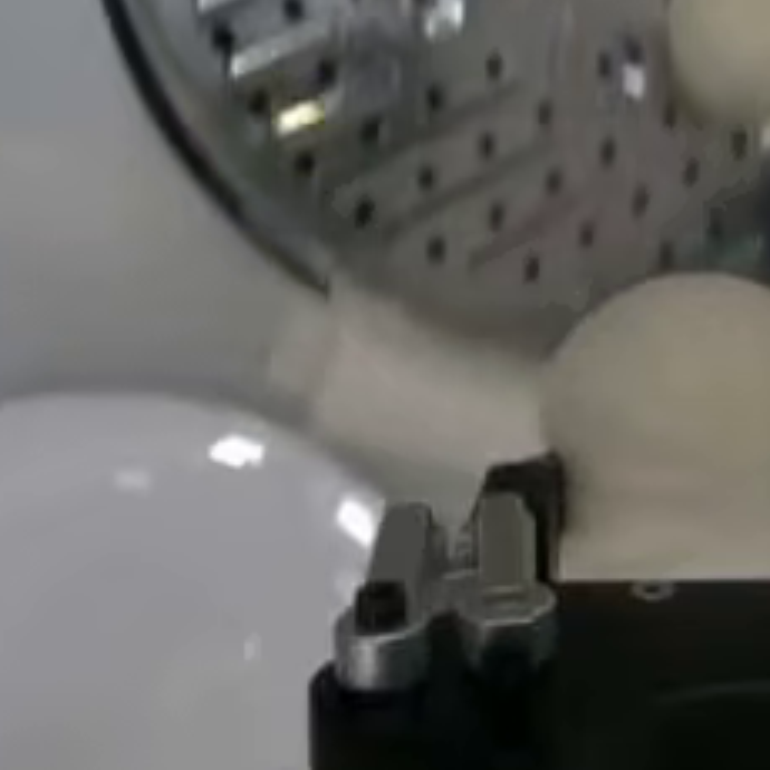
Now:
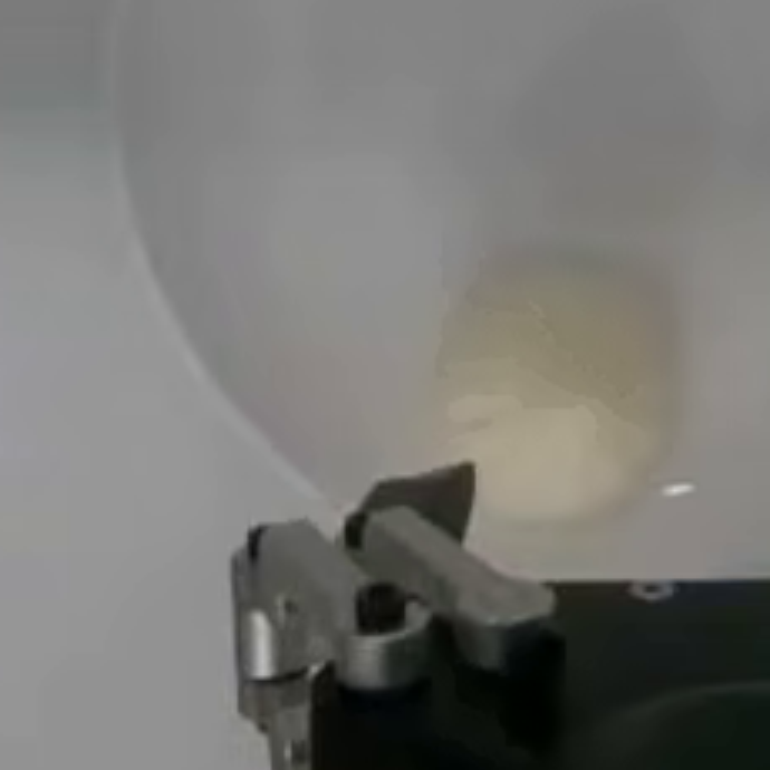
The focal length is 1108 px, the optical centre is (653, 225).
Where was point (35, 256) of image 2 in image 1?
out of view
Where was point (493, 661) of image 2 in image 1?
on the gripper
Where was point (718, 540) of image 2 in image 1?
out of view
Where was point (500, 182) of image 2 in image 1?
out of view
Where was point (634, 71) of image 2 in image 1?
[87, 744]
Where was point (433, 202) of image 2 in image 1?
out of view
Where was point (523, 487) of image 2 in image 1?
out of view
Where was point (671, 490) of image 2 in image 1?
out of view
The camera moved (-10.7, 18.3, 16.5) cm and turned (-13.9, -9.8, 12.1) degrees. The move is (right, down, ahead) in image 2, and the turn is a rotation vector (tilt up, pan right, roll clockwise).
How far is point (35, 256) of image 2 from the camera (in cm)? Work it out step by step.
In image 1: out of view, so can't triangulate
Depth ≈ 32.2 cm
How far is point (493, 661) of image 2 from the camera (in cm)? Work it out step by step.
In image 1: it moves with the camera, so can't triangulate
Depth ≈ 14.6 cm
